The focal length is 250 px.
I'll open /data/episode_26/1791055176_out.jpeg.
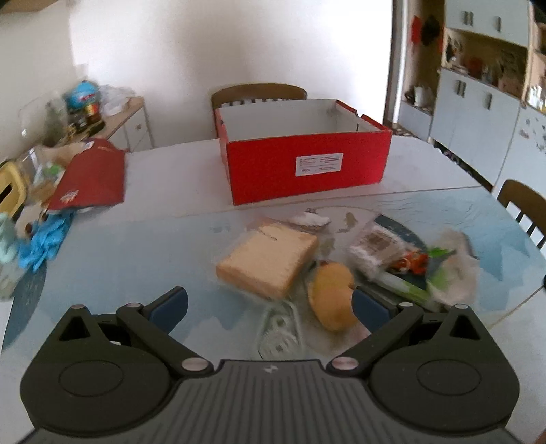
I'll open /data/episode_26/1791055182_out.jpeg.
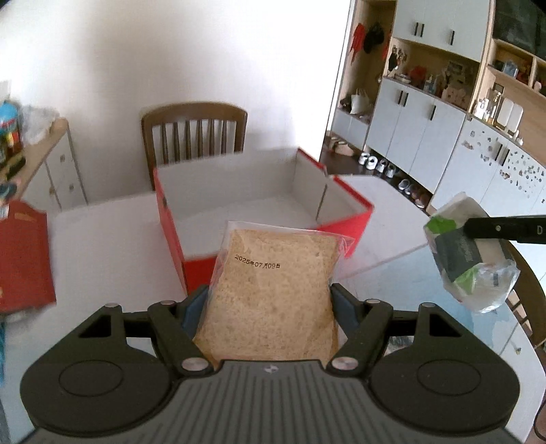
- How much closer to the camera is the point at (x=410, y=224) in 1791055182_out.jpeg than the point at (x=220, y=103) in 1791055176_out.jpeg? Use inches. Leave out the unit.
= 22.4
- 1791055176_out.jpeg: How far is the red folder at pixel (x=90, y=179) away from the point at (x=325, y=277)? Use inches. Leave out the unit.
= 19.2
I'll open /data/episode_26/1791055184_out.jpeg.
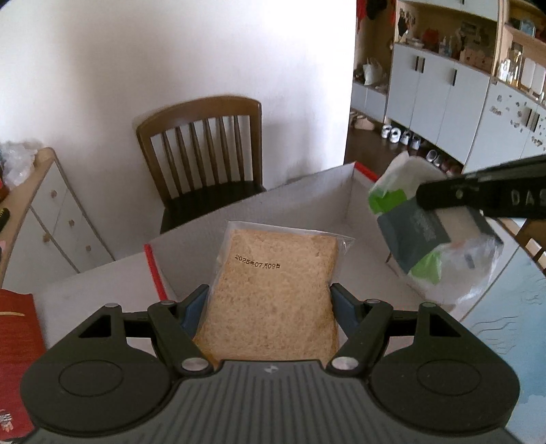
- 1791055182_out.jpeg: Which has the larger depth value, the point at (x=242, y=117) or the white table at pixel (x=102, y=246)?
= point at (x=242, y=117)
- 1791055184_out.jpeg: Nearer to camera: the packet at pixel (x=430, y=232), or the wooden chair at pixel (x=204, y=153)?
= packet
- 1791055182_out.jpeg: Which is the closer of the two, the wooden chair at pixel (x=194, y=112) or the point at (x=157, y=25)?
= point at (x=157, y=25)
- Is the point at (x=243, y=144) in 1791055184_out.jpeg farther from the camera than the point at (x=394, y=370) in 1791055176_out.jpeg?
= Yes.
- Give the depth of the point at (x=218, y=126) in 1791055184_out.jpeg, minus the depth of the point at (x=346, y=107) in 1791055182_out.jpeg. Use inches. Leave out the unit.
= -72.7
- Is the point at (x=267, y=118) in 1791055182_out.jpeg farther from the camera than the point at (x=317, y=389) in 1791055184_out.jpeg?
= Yes.
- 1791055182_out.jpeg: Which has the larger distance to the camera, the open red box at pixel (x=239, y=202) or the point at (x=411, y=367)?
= open red box at pixel (x=239, y=202)
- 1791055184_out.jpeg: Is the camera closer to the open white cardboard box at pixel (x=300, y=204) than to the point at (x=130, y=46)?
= Yes.
